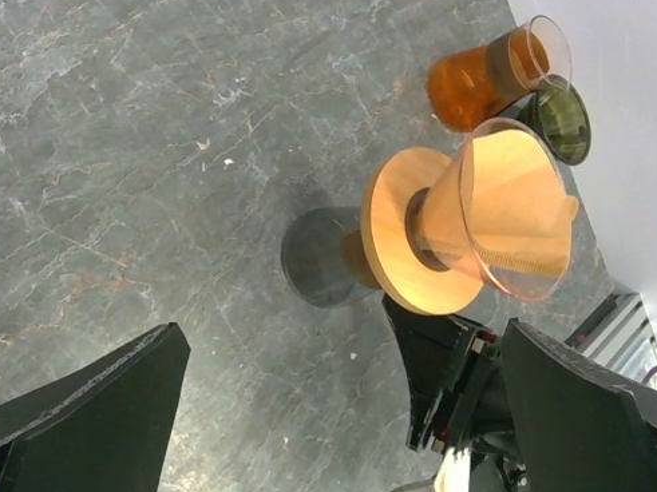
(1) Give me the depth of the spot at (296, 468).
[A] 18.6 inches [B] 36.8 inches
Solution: [A] 18.6 inches
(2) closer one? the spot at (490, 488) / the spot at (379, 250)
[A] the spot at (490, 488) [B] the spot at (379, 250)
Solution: [B] the spot at (379, 250)
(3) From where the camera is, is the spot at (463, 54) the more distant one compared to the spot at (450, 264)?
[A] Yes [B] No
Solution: [A] Yes
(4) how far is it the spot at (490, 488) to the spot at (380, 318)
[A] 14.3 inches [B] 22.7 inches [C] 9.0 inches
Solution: [C] 9.0 inches
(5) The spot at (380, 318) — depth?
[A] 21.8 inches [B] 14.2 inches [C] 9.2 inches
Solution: [A] 21.8 inches
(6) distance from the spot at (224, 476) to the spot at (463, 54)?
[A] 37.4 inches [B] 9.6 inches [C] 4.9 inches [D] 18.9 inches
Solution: [D] 18.9 inches
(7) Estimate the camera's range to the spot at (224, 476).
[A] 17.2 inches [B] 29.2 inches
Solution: [A] 17.2 inches
